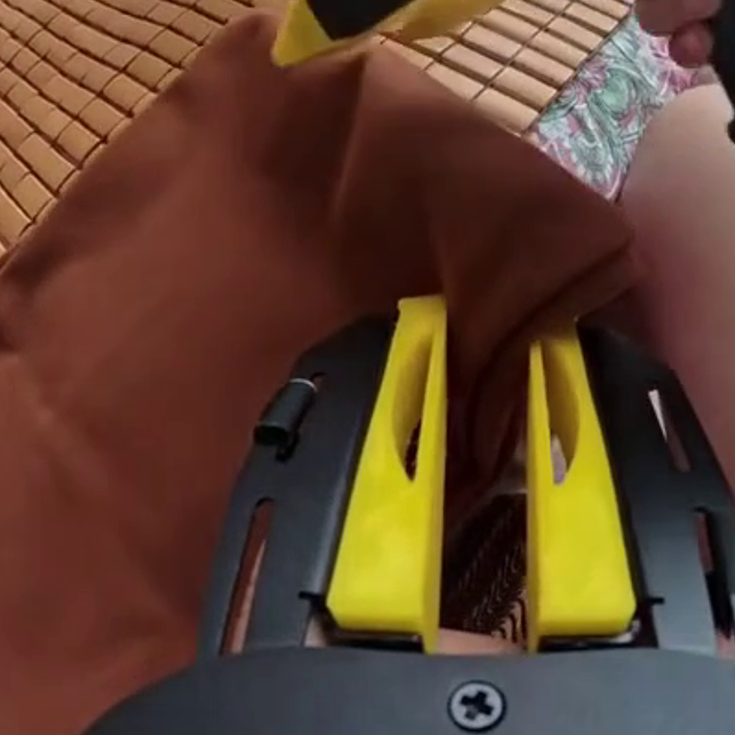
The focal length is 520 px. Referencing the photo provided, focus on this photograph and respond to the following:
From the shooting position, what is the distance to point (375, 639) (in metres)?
0.066

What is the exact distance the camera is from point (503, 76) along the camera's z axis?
12.08 inches

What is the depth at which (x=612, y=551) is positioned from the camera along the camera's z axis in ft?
0.216

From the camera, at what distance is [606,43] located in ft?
1.019

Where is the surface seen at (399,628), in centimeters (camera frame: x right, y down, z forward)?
(0.3, 3.5, 6.5)

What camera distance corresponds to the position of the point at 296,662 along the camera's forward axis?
56mm

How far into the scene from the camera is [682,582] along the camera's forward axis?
5.9cm

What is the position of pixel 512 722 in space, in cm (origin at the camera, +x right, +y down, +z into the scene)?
(1.3, 3.8, 4.7)

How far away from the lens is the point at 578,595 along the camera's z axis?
0.205ft

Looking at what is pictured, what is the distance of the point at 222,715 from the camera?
0.171 feet

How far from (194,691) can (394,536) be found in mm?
35

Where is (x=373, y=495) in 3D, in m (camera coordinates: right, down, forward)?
(0.001, 0.020, 0.080)

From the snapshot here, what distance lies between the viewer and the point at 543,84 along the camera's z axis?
30.2 cm
